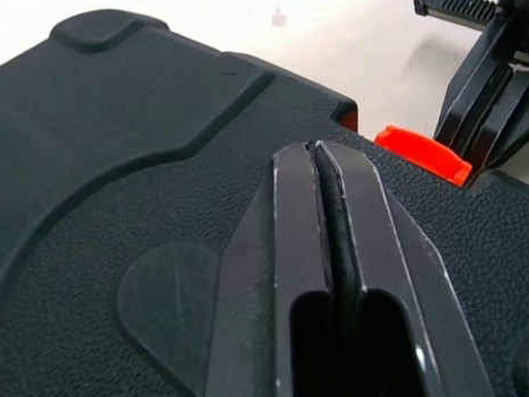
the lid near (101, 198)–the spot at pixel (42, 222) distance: 1.5 centimetres.
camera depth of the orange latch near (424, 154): 13.5 centimetres.
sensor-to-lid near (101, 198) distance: 11.9 centimetres.
